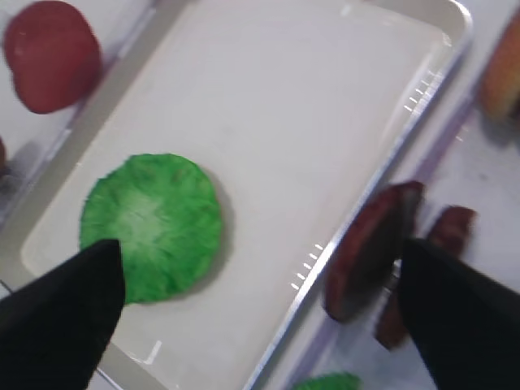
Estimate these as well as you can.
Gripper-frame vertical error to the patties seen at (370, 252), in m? Move 0.043 m down.
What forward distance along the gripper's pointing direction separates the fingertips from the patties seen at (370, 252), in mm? 76 mm forward.
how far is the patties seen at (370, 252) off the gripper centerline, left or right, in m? It's 0.058 m right.
